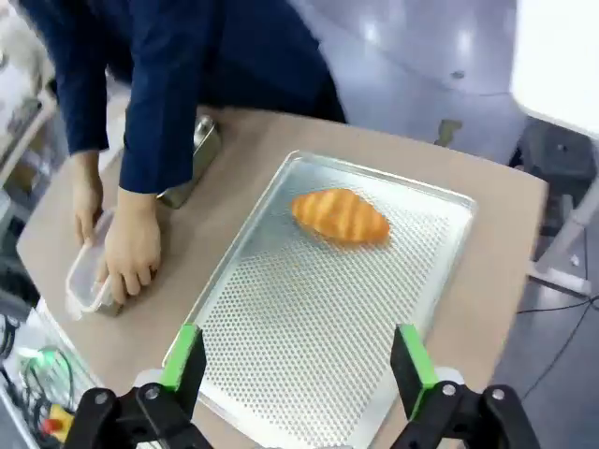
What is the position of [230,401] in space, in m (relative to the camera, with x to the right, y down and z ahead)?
(-0.093, 0.227, 0.406)

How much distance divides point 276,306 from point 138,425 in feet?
1.225

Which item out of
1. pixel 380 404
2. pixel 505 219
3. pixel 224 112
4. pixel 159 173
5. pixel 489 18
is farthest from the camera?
pixel 489 18

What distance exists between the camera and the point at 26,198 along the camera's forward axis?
2.672 m

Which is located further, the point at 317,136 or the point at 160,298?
the point at 317,136

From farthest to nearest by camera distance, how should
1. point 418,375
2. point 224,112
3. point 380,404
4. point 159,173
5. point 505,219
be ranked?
point 224,112 > point 159,173 > point 505,219 > point 380,404 > point 418,375

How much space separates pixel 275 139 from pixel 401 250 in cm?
30.8

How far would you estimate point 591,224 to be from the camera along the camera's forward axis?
42.66 inches

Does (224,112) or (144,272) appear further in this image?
(224,112)

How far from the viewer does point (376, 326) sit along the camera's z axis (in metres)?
0.397

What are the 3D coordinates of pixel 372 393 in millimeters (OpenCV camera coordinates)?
(84, 190, 360)

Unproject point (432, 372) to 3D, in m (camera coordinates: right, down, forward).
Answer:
(0.045, 0.048, 0.103)

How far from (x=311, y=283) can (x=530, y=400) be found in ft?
3.564

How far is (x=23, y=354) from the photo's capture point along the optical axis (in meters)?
0.663

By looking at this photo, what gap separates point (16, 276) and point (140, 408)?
98.23 inches

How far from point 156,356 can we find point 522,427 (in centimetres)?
51.5

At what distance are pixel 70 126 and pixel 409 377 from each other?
69.5 cm

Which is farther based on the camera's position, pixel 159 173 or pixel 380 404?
pixel 159 173

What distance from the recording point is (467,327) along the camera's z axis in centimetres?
36.0

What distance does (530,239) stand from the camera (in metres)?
0.377

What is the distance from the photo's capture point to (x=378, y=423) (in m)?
0.333

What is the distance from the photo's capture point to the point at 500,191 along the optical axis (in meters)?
0.422

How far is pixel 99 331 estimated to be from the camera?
53.3 centimetres
